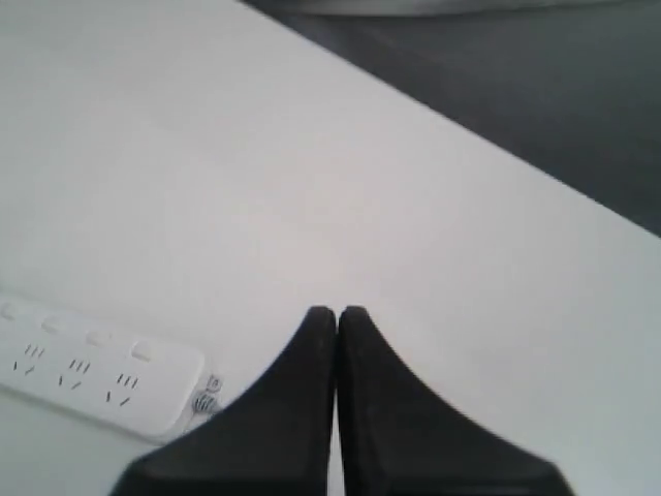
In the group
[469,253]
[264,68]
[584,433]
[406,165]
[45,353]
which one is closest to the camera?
[584,433]

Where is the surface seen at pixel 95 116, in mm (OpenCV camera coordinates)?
(-283, -133, 620)

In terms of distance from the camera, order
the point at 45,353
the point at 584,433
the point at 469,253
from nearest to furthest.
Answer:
the point at 584,433, the point at 45,353, the point at 469,253

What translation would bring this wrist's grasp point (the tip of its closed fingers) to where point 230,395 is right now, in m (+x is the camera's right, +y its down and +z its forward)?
(-0.078, 0.097, 0.276)

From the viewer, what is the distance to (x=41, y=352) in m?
0.399

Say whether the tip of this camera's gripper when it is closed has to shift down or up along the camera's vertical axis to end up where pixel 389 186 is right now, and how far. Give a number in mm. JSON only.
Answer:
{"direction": "up", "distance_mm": 75}

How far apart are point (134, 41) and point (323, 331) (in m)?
0.728

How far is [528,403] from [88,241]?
41.6cm

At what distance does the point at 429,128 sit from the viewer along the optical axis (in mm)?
570

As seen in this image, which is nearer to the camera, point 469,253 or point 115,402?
point 115,402

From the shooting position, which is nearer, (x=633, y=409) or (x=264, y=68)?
(x=633, y=409)

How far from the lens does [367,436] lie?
6.4 centimetres

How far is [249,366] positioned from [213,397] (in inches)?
1.39

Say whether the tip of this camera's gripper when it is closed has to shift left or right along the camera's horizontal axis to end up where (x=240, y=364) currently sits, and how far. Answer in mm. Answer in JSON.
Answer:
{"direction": "left", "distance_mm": 73}

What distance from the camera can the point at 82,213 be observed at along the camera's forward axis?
20.58 inches

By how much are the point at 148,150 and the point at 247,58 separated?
0.637ft

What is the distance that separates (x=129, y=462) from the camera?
0.365 m

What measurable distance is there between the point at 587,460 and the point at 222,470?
14.90 inches

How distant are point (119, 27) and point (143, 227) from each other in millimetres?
392

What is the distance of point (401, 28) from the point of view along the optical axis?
35.01 inches

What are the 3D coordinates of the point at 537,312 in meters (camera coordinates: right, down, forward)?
(0.172, 0.071, 0.424)

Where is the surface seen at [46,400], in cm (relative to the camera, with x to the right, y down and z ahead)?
(-20.8, 12.8, 37.8)

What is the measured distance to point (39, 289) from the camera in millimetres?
466

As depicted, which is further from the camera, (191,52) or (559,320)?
(191,52)

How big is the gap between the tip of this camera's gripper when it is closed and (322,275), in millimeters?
339

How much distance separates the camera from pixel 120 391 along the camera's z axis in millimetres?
377

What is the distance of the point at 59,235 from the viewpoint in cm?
50.6
